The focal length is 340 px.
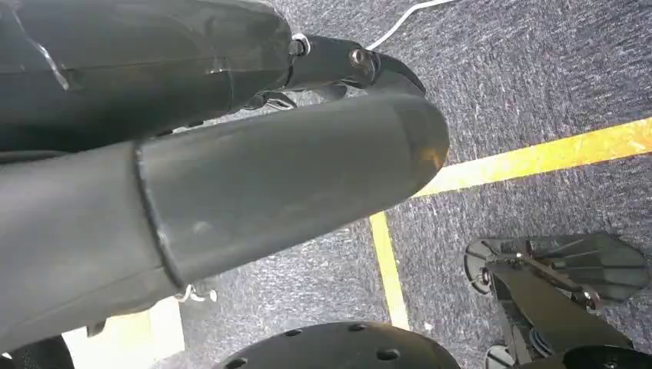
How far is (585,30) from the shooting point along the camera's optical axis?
491mm

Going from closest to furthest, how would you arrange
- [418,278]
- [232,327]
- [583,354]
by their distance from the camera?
[583,354] → [418,278] → [232,327]

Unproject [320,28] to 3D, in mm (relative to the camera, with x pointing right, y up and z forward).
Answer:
(-13, 424, 895)

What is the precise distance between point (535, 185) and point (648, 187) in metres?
0.130

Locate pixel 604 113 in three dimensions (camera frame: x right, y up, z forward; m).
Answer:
(0.399, 0.104, 0.472)

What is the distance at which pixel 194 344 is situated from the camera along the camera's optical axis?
1.470m

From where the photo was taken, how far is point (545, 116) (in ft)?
1.717

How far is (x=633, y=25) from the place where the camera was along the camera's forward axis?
455 mm

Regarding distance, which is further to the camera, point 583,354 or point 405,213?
point 405,213

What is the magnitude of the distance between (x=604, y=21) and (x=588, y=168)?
21.3 centimetres

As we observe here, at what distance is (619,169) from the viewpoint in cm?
45.9

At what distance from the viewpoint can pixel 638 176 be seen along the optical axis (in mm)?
445

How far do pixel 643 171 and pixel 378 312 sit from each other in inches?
21.79

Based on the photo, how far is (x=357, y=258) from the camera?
834 mm

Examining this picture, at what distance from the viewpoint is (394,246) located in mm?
714

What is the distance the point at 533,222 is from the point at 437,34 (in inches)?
15.61

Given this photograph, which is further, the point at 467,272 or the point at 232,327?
the point at 232,327

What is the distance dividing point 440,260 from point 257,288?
708 mm

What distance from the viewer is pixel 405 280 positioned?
694mm

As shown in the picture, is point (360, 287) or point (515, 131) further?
point (360, 287)

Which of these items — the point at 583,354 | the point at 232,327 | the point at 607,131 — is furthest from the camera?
the point at 232,327

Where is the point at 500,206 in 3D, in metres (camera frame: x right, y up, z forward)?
(0.298, -0.034, 0.564)

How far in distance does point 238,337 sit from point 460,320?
88.3 cm
